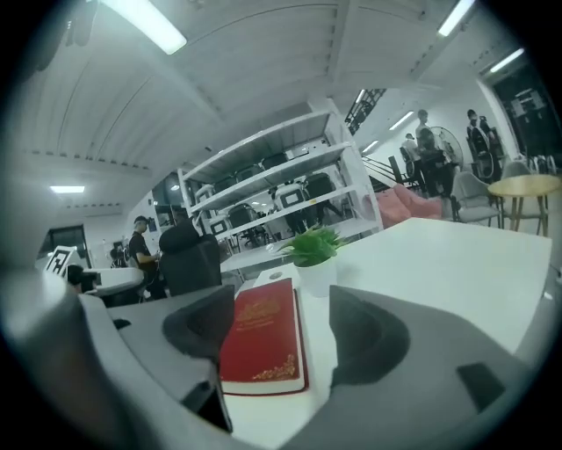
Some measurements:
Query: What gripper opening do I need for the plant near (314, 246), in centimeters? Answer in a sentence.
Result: The width across the plant near (314, 246) works out to 7.8cm.
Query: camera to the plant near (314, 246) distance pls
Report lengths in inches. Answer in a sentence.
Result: Measured from the camera, the plant near (314, 246) is 11.0in away.
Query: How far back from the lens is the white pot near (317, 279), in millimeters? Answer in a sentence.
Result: The camera is separated from the white pot near (317, 279) by 277mm.
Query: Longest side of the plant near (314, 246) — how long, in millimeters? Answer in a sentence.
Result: The object referred to as the plant near (314, 246) is roughly 120mm long.
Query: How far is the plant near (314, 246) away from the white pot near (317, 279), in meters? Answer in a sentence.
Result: Going straight from the plant near (314, 246) to the white pot near (317, 279) covers 0.075m.
